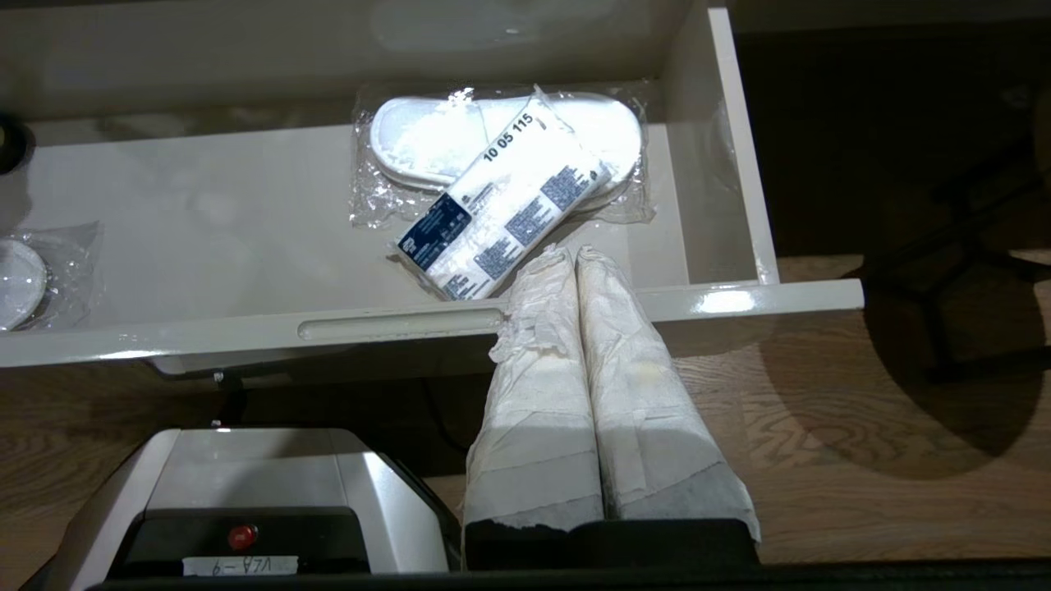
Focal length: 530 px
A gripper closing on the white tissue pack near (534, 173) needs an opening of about 0.095 meters.
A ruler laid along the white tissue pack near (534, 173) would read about 0.193 meters.
